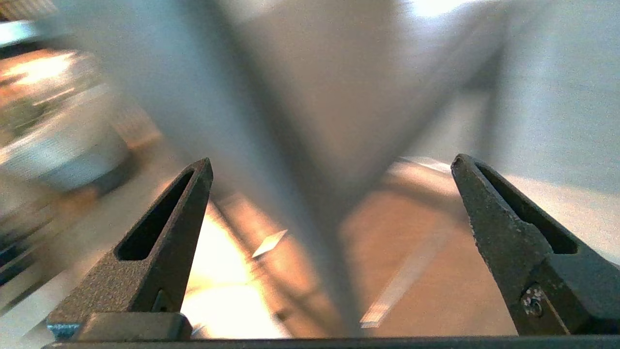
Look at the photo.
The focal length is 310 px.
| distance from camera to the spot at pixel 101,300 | 6.4 centimetres |
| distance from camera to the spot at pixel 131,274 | 7.1 centimetres |
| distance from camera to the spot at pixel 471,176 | 11.2 centimetres |
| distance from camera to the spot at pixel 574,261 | 7.1 centimetres |
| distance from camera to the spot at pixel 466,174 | 11.6 centimetres |
